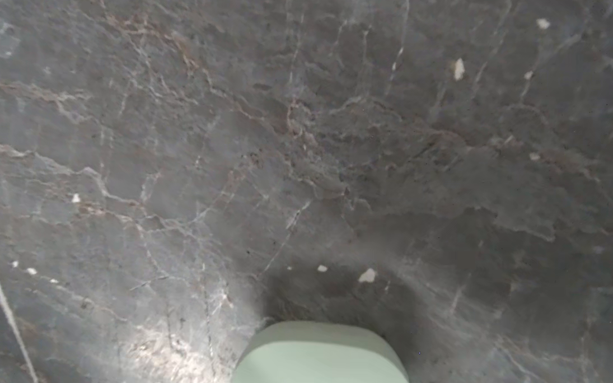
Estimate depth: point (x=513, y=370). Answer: The camera is 13.1 cm from point (x=513, y=370).
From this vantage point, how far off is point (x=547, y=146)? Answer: It's 12.8 cm away.
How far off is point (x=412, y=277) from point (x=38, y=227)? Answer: It's about 14.3 cm.
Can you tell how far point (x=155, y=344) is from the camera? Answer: The depth is 14.0 cm.
